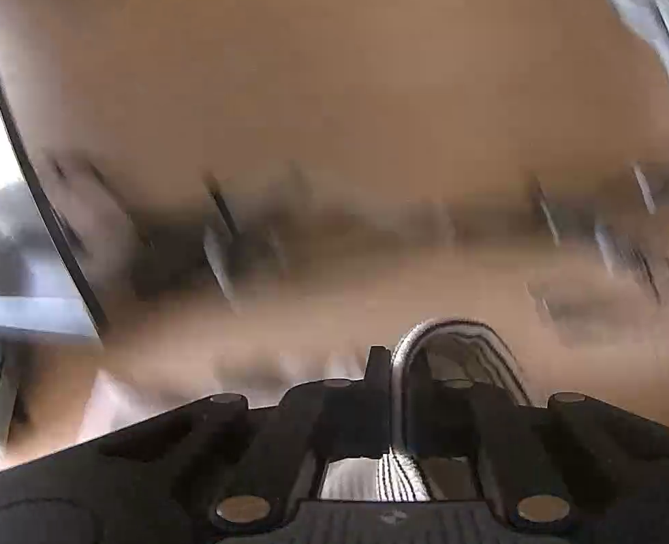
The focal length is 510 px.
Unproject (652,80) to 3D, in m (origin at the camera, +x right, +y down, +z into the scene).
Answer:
(0.210, -0.127, 0.274)

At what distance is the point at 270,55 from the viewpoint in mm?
353

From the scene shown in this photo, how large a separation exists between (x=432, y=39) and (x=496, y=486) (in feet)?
1.028

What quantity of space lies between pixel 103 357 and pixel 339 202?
244 millimetres

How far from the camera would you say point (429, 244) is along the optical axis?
0.378 metres

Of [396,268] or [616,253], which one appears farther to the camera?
[396,268]

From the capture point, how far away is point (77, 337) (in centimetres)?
28.6

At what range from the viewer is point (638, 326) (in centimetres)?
25.9

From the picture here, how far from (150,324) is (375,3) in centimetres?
31.4

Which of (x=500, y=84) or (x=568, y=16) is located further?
(x=500, y=84)

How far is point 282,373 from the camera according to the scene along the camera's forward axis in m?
0.330

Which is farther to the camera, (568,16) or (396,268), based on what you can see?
(396,268)

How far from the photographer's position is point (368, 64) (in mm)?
335

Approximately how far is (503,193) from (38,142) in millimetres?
482

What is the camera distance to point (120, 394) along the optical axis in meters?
0.313

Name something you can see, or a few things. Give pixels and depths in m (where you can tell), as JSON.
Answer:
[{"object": "garment", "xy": [456, 344]}, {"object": "wooden back panel", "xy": [320, 51], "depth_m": 0.340}]

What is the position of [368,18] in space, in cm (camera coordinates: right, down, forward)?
(2.0, -17.1, 31.4)

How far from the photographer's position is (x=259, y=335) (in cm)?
36.9
